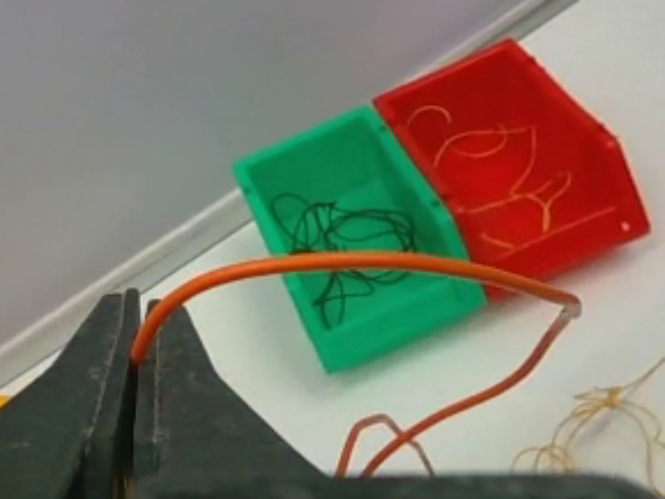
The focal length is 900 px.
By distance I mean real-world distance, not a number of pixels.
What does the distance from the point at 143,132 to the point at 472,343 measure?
301 millimetres

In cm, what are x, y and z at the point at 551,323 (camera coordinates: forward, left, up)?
(65.1, -14.6, -5.0)

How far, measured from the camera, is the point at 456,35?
85.9cm

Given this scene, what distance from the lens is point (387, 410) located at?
0.64 meters

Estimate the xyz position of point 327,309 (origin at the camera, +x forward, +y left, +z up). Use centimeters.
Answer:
(68.8, 0.5, -4.4)

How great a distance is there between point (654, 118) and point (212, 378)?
70.7 centimetres

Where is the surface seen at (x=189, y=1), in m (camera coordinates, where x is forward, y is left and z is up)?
(0.670, 0.108, 0.189)

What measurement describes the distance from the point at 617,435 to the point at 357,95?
380 mm

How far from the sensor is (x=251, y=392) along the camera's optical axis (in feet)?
2.19

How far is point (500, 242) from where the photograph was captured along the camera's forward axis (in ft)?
2.26

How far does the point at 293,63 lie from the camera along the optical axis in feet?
2.51

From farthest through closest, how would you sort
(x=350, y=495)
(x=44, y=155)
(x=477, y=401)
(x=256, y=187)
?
(x=256, y=187) → (x=44, y=155) → (x=477, y=401) → (x=350, y=495)

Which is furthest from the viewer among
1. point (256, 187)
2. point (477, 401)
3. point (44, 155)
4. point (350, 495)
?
point (256, 187)

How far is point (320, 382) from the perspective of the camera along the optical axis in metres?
0.66

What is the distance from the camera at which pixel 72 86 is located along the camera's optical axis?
25.67 inches

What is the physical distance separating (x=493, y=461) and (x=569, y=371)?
8.2cm

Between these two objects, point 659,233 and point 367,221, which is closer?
point 659,233

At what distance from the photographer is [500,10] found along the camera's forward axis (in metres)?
0.87

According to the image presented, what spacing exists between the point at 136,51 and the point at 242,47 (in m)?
0.10

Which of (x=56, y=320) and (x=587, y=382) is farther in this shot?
(x=56, y=320)

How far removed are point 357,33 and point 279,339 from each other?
28.0 cm

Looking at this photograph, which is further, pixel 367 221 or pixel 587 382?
pixel 367 221

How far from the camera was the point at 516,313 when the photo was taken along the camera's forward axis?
0.67m
